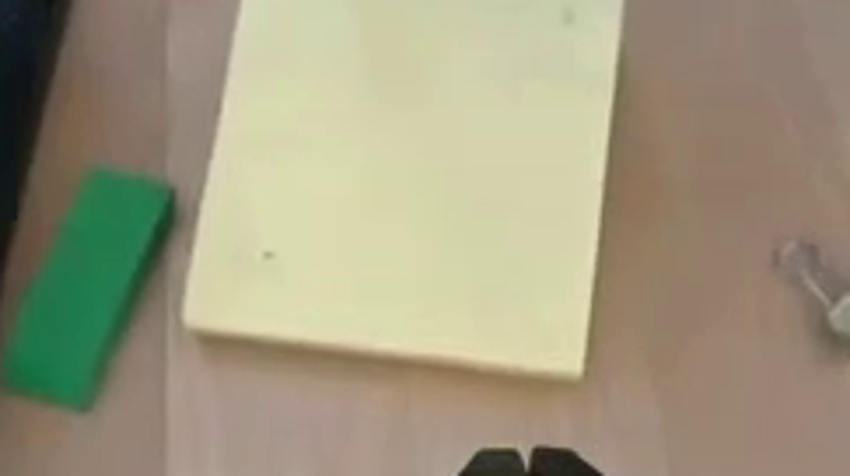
Operator: How far into the scene is the green eraser located at 78,302, counting from the camera? Answer in a sentence.
Robot: The green eraser located at 78,302 sits 22.8 centimeters from the camera.
Operator: How long is the green eraser located at 78,302 in reality? Answer in a sentence.
Robot: Tip to tip, the green eraser located at 78,302 measures about 5.0 centimeters.
